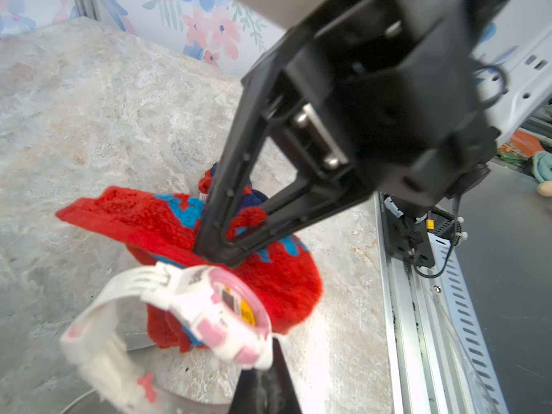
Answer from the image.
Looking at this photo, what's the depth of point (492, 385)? 10.7 in
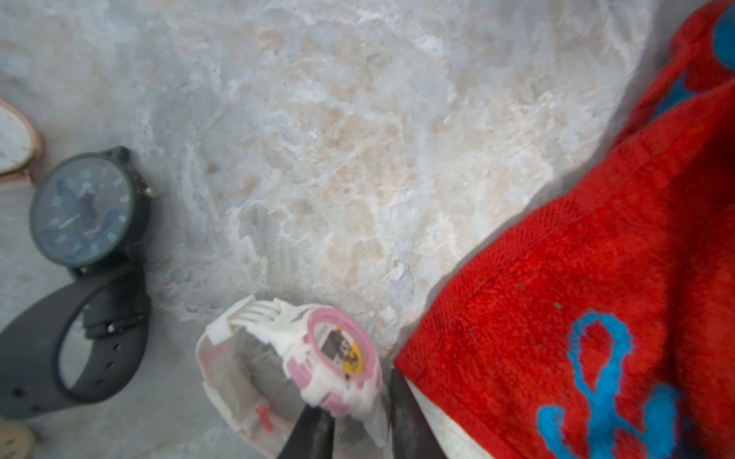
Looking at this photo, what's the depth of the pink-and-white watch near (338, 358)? 3.0 in
